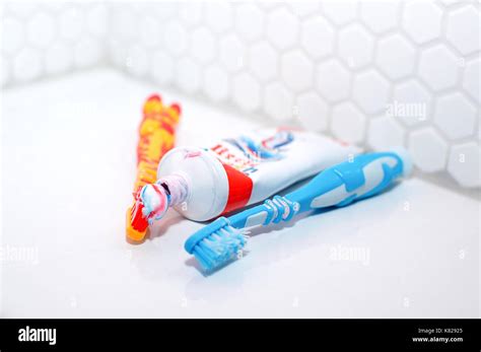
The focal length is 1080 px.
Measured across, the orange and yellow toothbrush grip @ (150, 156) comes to 15 millimetres.
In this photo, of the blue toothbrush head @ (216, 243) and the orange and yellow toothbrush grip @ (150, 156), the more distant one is the orange and yellow toothbrush grip.
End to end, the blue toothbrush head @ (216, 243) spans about 31 millimetres.
